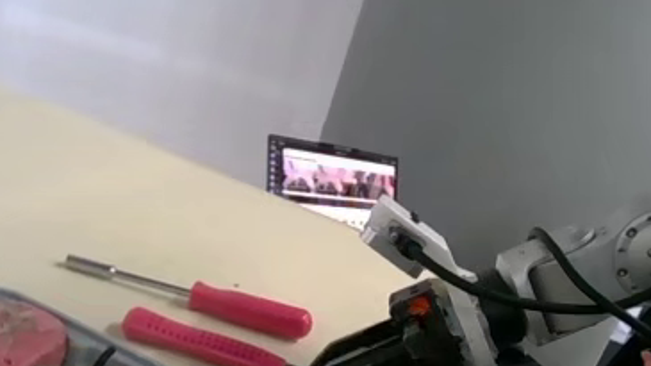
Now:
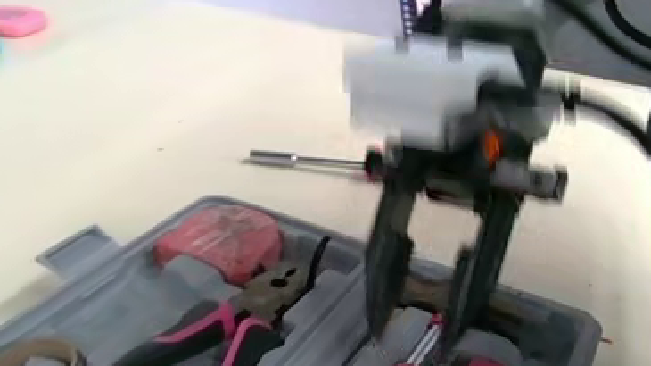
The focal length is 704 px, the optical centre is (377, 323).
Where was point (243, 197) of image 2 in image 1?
[35, 295]
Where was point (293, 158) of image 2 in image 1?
[111, 270]
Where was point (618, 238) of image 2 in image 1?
out of view
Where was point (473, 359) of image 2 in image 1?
out of view
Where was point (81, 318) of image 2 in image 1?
out of view
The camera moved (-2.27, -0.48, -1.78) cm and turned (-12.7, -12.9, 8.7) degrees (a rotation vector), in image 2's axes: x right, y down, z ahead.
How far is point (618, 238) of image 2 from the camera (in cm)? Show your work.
In image 1: out of view, so can't triangulate
Depth ~ 45.6 cm
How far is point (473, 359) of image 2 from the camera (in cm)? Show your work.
In image 1: out of view, so can't triangulate
Depth ~ 31.9 cm
